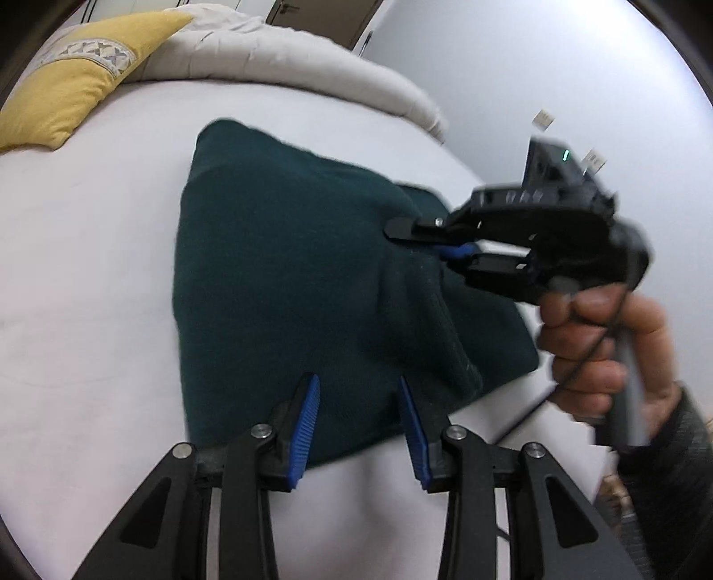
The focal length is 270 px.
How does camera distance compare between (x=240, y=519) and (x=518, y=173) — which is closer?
(x=240, y=519)

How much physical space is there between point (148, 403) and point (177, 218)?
0.476ft

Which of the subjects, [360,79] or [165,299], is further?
[360,79]

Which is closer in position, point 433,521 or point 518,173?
point 433,521

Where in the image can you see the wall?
[513,67]

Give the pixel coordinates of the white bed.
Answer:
(89, 268)

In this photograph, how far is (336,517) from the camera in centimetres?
10.8

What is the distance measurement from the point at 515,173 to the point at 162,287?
4.985 feet

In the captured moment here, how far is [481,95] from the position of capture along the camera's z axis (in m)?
1.096

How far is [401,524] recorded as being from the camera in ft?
0.385

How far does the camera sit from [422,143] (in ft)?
1.838

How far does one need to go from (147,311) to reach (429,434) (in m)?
0.163

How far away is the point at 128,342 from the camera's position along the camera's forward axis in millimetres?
115

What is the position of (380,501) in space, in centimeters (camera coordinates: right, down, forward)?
(1.4, 10.6, 12.2)

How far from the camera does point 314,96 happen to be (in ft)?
1.659

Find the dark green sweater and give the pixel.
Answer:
[285, 277]

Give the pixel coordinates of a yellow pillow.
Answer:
(67, 98)

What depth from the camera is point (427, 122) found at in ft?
2.261

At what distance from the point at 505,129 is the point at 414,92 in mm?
842

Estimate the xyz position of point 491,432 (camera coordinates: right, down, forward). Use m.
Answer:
(0.107, 0.096, 0.177)

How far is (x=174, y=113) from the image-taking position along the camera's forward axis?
26.6 cm
